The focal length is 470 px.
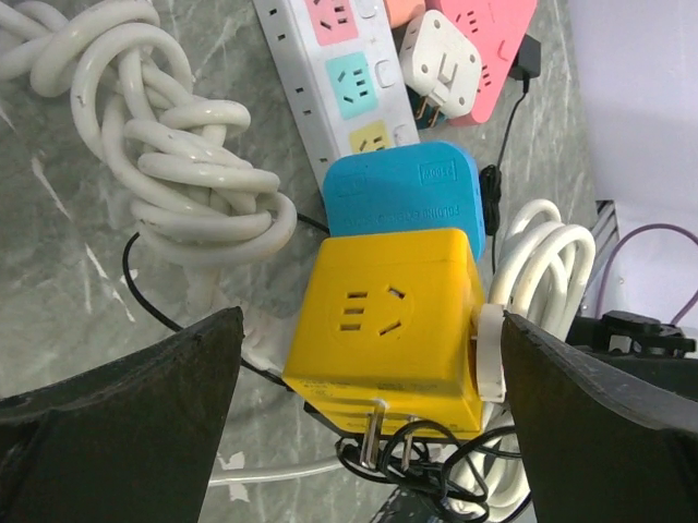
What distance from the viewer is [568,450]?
0.286 feet

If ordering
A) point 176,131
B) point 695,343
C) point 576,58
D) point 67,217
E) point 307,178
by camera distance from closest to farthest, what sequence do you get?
point 176,131
point 67,217
point 307,178
point 695,343
point 576,58

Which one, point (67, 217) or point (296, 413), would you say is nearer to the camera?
point (67, 217)

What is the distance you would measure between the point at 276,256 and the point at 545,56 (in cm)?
42.3

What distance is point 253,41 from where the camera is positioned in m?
0.271

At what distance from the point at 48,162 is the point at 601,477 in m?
0.230

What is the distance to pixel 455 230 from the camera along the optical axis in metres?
0.165

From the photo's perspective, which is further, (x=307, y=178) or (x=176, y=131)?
(x=307, y=178)

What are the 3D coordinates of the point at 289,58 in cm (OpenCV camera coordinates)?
(-3.3, -11.4, 26.8)

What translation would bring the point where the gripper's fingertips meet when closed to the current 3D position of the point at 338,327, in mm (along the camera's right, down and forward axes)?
(-10, 4, 10)

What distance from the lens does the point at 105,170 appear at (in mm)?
225

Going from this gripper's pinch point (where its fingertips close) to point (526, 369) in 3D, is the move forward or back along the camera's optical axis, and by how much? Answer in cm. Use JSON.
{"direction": "back", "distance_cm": 3.4}

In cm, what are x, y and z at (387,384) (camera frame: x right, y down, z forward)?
(1.2, 3.8, 14.6)

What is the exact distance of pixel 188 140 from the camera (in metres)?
0.154

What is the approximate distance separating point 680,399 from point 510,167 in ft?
1.424

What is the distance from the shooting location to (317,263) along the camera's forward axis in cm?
17.8

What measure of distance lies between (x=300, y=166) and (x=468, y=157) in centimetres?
13.8

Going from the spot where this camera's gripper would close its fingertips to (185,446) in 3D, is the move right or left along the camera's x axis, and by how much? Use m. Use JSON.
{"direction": "left", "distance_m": 0.044}

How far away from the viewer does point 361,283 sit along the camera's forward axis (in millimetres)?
166

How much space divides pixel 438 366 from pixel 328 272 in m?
0.054

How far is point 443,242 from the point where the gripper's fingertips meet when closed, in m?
0.039

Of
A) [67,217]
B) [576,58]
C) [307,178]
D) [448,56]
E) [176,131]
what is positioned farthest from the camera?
[576,58]

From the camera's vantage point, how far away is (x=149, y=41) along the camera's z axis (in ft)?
0.556

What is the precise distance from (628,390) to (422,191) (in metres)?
0.124

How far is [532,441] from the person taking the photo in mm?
110

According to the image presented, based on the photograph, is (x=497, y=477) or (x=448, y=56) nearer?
(x=497, y=477)

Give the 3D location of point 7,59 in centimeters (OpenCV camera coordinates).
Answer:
(-12.1, -7.2, 17.7)
